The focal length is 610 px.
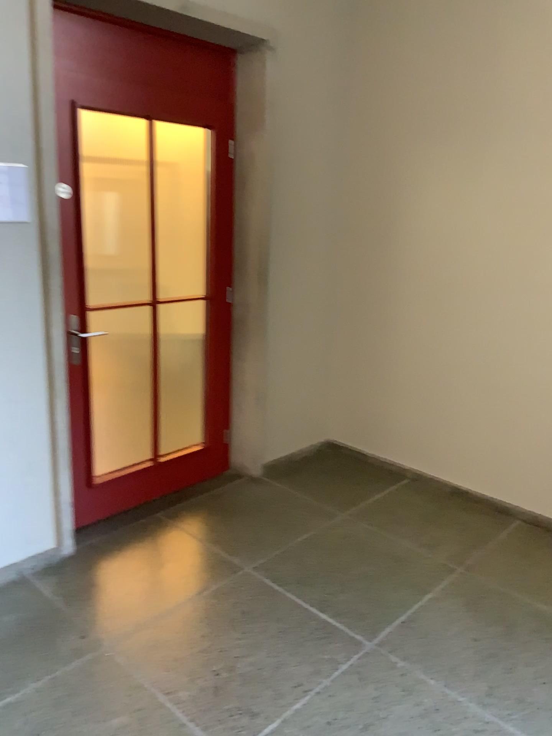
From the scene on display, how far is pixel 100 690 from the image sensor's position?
205 centimetres

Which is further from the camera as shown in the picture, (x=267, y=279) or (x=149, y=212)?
(x=267, y=279)

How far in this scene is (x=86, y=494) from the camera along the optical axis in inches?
120

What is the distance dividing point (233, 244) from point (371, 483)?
5.34 ft

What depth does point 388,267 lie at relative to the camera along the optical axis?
368cm

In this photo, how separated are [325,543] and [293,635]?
69 cm

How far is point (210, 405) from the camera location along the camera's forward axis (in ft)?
11.7

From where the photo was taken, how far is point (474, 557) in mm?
2908

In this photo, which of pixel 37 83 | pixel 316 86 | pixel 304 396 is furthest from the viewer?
pixel 304 396

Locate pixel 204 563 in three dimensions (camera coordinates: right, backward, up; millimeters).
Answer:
(-322, -2783, -928)

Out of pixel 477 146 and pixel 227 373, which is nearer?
pixel 477 146

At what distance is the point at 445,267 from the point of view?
342cm

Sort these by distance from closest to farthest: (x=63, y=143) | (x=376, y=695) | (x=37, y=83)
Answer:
(x=376, y=695)
(x=37, y=83)
(x=63, y=143)

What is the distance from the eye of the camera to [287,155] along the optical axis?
342cm

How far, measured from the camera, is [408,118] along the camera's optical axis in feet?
11.3

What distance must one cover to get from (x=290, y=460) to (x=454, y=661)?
1831 millimetres

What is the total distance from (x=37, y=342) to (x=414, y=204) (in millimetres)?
2185

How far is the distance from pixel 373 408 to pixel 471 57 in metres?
2.05

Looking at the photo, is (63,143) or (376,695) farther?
(63,143)

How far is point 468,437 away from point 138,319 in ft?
6.38

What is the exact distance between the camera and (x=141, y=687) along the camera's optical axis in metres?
2.06

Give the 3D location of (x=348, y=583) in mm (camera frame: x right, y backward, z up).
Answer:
(321, -2688, -985)

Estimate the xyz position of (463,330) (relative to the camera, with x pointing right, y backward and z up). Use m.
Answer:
(1.05, -3.40, 0.16)
